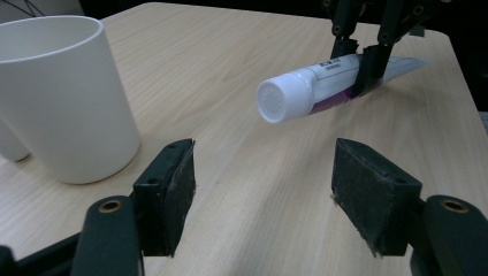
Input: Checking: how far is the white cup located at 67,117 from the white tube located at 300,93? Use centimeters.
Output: roughly 14.1cm
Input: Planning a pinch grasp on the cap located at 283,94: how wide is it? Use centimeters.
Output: 3.4cm, roughly.
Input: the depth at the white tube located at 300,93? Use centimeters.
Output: Looks like 15.5cm.
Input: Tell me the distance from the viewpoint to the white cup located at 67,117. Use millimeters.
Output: Close to 146mm.
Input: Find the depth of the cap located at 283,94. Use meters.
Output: I'd estimate 0.151m.
